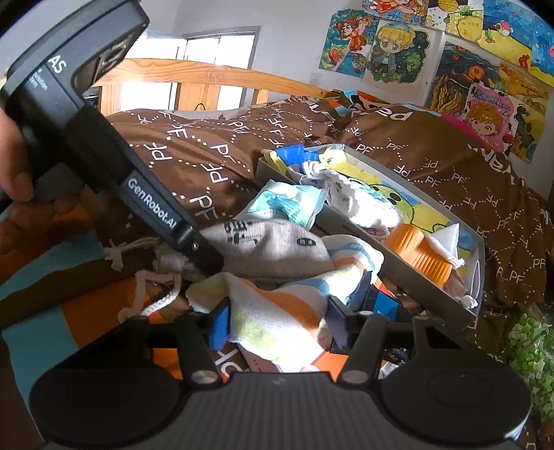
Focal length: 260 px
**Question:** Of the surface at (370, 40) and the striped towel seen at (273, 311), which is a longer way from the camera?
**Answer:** The surface at (370, 40)

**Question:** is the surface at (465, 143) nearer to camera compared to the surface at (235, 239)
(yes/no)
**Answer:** No

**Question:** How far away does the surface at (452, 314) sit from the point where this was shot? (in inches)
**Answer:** 9.0 inches

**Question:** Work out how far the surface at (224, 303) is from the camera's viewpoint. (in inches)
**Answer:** 5.2 inches

